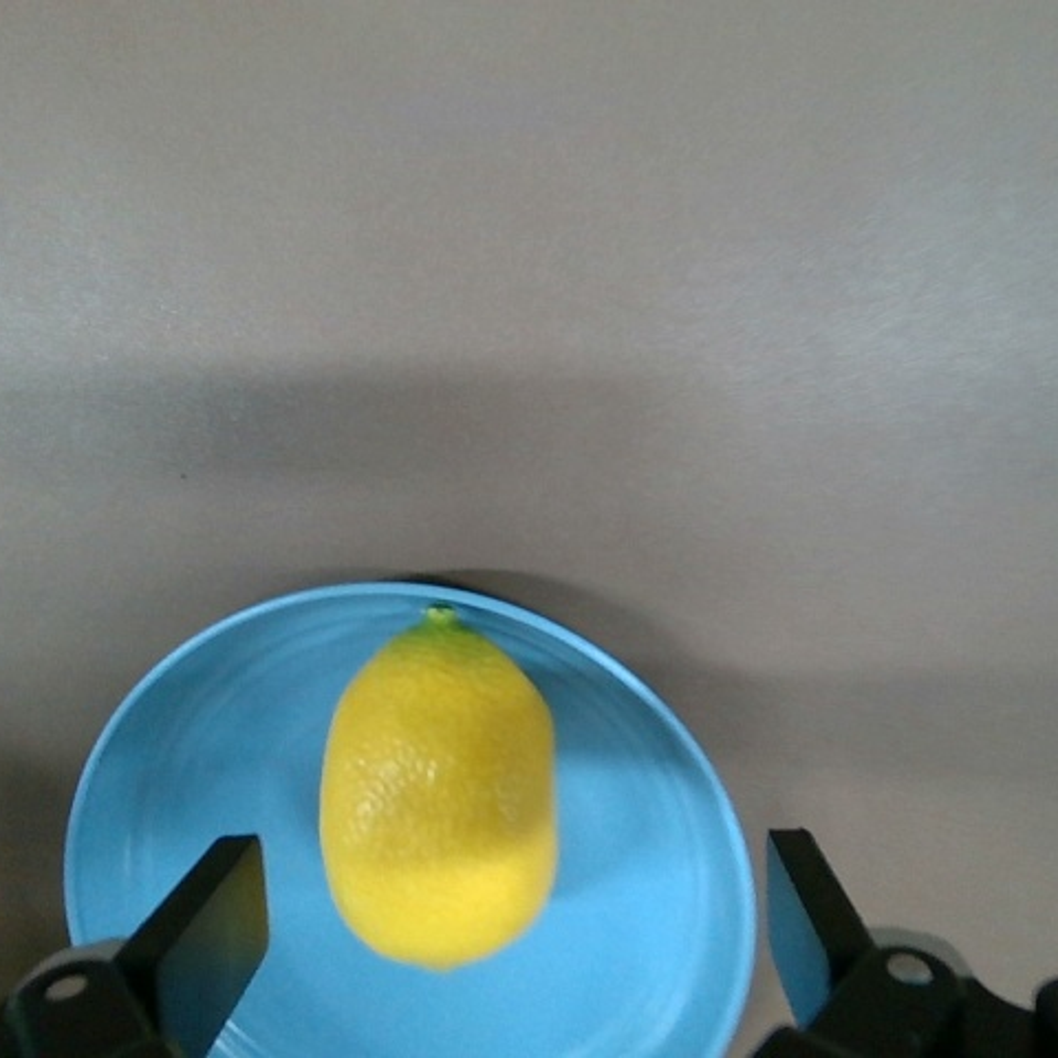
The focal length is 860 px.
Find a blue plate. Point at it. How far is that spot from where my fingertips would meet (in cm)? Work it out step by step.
Where the fingertips would meet: pixel (517, 843), depth ≈ 16.4 cm
Blue plate: pixel (635, 959), depth ≈ 25.5 cm
Forward = object depth - fingertip depth = 25.5 - 16.4 = 9.1 cm
Right of the fingertips ≈ 2.9 cm
Down from the fingertips ≈ 6.9 cm
Distance = sqrt(forward^2 + right^2 + down^2) = sqrt(9.1^2 + 2.9^2 + 6.9^2) = 11.8 cm
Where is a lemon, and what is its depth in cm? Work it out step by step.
Position in the image: (439, 838)
Opposite edges: (438, 605), (438, 968)
Apparent size = 968 - 605 = 363 px
True size ≈ 9.0 cm
Depth = focal length * true size / apparent size = 860 * 9.0 / 363 = 21.3 cm
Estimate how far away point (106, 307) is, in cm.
23.9
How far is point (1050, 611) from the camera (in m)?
0.24
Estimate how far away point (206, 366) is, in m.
0.24
